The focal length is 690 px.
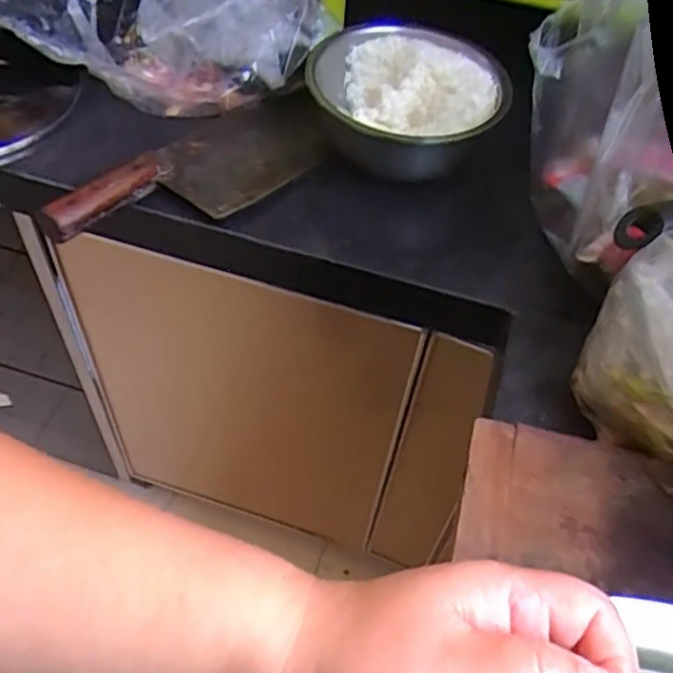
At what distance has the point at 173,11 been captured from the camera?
2.224 feet

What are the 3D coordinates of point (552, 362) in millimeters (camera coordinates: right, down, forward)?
(196, 24, 624)

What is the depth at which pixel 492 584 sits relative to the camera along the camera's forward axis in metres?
0.23

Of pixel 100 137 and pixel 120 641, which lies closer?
pixel 120 641

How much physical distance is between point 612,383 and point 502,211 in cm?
25.4

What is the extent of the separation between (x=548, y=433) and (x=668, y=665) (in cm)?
19.1

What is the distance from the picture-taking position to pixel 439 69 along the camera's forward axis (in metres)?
0.66

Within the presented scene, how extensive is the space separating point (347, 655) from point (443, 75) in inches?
22.81

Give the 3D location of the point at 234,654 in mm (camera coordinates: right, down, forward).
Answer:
(-34, 106, 229)

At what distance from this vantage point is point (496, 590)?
22.5cm

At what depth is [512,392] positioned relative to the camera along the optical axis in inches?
25.37

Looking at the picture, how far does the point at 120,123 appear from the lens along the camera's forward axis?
0.73 m

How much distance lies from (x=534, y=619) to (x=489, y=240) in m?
0.49

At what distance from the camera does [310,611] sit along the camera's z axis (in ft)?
0.76

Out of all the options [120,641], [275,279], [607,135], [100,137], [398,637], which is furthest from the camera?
[100,137]

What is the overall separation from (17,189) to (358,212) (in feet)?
1.06

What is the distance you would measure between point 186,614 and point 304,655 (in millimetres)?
42

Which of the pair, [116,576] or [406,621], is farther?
[116,576]

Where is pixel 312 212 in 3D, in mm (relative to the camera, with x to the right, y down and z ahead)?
(-23, -116, 642)

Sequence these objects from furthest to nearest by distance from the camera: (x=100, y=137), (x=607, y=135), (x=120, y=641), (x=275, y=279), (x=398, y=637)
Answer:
1. (x=100, y=137)
2. (x=275, y=279)
3. (x=607, y=135)
4. (x=120, y=641)
5. (x=398, y=637)

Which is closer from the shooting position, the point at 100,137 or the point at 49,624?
the point at 49,624

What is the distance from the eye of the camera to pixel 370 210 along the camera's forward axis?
65.3 cm

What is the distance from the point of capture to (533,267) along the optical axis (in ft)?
2.18
